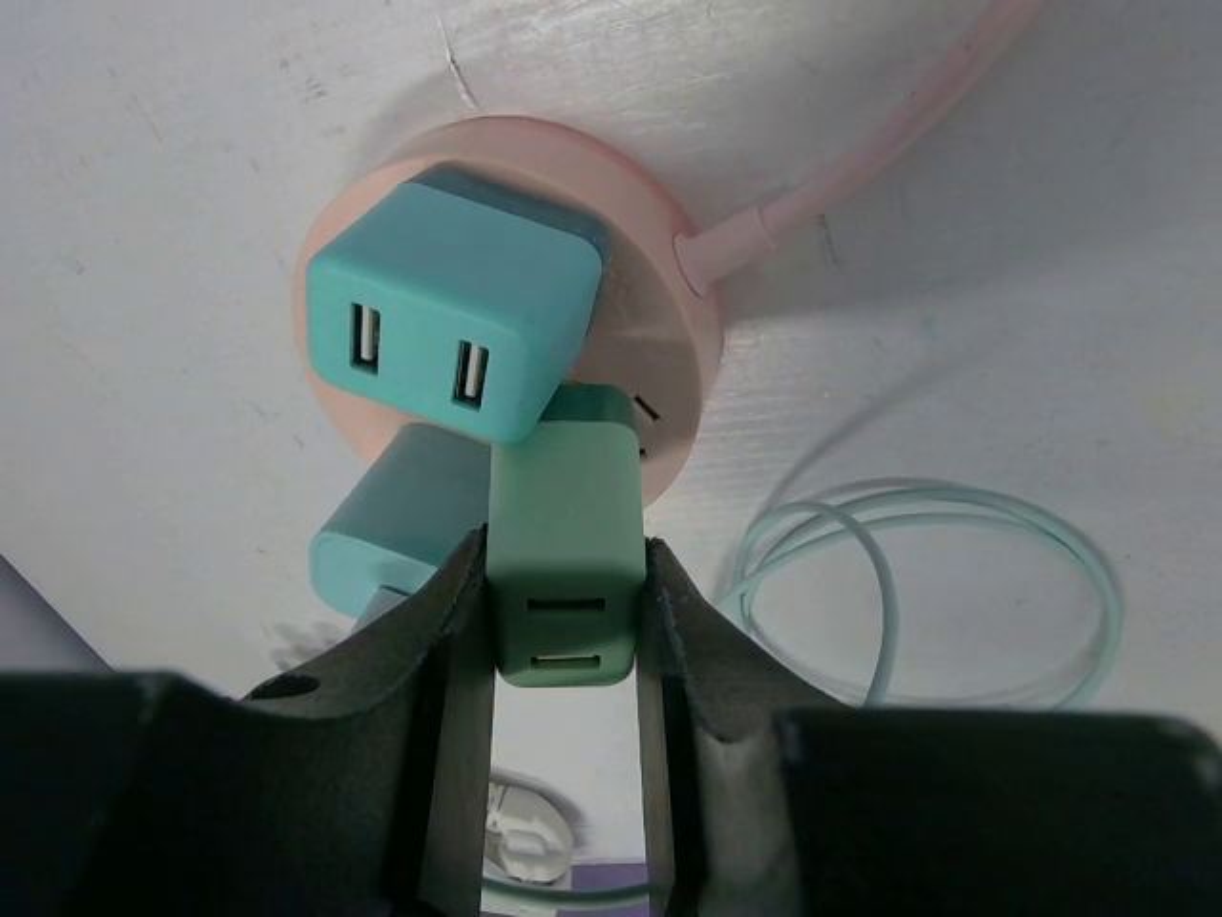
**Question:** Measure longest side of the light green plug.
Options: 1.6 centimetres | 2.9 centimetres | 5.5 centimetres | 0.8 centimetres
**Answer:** 5.5 centimetres

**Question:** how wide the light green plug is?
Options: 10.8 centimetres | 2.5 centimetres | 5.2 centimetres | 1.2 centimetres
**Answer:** 2.5 centimetres

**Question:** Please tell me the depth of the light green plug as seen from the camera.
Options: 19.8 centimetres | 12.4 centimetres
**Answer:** 12.4 centimetres

